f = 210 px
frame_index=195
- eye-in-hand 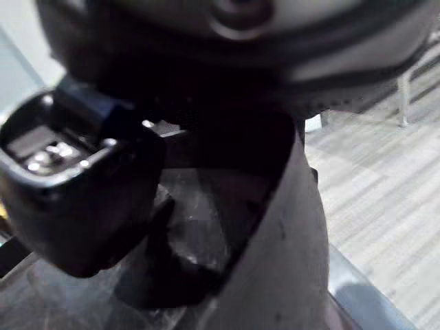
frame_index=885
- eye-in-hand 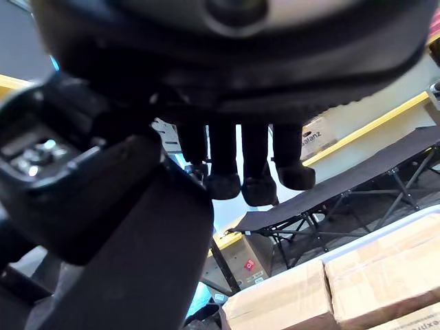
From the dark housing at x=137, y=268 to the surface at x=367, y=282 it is 0.340 m.
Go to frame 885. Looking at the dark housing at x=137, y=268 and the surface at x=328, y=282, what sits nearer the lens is the dark housing at x=137, y=268.
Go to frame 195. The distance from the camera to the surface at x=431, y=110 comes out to 1.073 m.
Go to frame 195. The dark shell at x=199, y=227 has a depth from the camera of 0.105 m.
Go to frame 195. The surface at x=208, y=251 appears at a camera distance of 0.105 m.
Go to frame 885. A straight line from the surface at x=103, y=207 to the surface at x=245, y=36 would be 0.060 m long.
